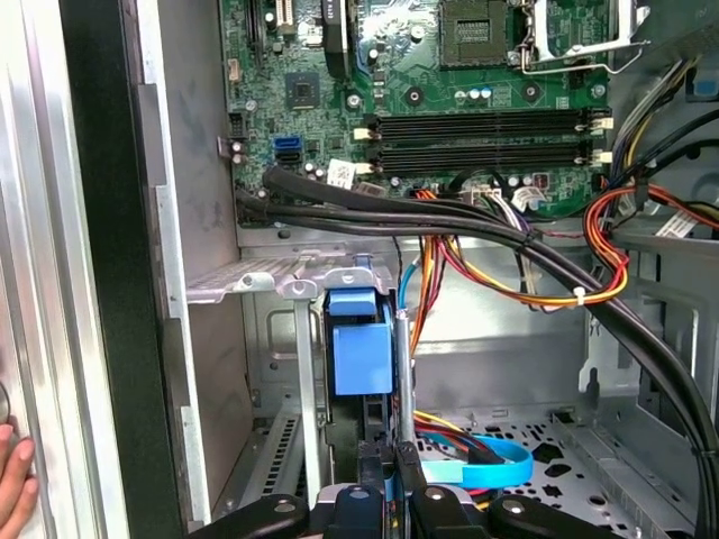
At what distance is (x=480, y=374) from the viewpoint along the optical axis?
328mm

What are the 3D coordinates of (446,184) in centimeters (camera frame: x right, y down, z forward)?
(5.3, -5.5, 27.2)

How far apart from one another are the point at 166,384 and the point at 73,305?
0.226 m

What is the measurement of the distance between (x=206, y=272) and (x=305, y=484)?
128 mm

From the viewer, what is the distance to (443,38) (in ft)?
0.910

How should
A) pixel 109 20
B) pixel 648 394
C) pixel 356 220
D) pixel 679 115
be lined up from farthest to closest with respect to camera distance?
1. pixel 679 115
2. pixel 648 394
3. pixel 356 220
4. pixel 109 20

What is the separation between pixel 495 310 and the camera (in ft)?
1.055

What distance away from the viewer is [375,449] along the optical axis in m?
0.153

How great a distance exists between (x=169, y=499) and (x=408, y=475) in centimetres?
8.7

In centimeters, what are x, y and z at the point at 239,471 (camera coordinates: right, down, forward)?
(-7.1, 11.7, 26.2)

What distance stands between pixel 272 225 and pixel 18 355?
0.715ft

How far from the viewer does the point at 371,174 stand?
287mm

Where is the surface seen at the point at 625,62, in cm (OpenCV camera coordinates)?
(16.4, -13.1, 27.1)

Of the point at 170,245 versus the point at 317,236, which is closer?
the point at 170,245

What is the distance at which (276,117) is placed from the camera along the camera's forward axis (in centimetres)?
28.5

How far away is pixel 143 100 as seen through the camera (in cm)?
13.9

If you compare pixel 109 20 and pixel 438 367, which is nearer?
pixel 109 20

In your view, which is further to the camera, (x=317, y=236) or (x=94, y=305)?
(x=317, y=236)

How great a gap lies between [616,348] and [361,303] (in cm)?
19.0

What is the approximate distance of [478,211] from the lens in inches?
9.47

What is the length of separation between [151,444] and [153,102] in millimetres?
113

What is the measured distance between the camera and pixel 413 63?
0.281 m

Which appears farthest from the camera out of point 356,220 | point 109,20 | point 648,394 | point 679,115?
point 679,115
